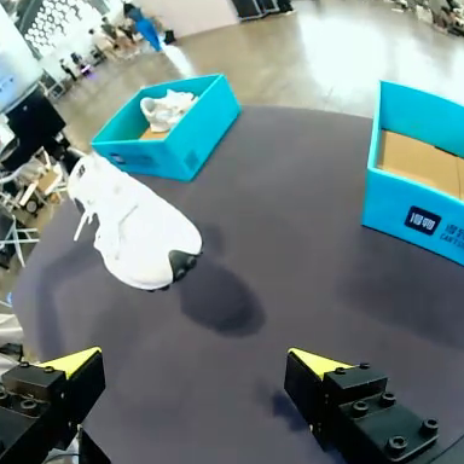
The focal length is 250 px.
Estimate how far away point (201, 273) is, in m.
0.493
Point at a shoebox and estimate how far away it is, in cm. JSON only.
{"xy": [174, 154], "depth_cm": 54.3}
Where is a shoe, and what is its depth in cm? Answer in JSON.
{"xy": [148, 244], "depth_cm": 24.4}
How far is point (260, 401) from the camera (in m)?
0.343
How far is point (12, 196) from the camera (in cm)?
287.6
